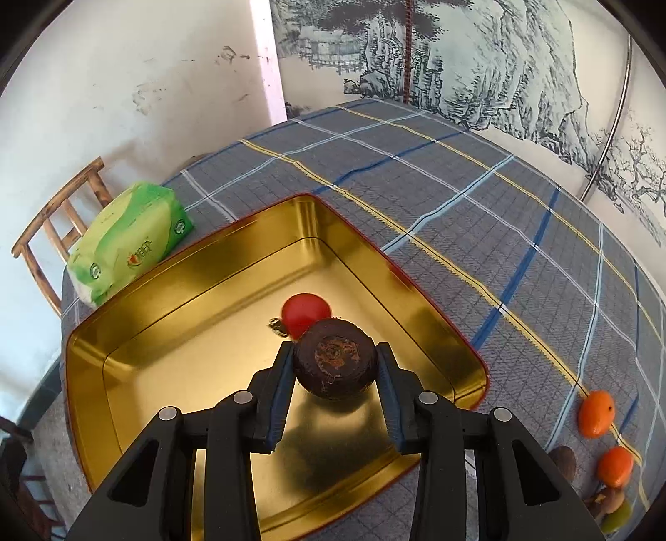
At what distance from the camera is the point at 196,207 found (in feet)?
0.857

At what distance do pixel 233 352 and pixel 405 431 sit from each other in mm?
135

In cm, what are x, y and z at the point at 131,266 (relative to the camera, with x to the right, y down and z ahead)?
(-18.1, -1.4, 17.7)

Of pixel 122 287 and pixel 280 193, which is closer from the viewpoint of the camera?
pixel 122 287

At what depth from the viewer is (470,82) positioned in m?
0.373

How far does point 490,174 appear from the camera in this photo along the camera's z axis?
29.3 cm

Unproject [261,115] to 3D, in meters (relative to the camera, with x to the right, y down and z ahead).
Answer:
(-0.287, -0.659, 0.834)

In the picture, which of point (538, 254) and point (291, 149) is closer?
point (538, 254)

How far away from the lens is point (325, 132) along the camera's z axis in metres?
0.361

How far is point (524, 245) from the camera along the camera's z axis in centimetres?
21.4

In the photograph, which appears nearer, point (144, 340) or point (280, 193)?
point (144, 340)

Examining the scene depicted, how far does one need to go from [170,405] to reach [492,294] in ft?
0.865

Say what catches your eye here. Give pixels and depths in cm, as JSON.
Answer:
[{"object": "dark fruit", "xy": [335, 362], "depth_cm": 10.4}]

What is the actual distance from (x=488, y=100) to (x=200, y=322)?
0.648 metres

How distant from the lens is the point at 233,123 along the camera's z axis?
0.778 m

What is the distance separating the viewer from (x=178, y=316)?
0.181 metres

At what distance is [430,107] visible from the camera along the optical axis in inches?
19.32

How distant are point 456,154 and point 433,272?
0.802ft
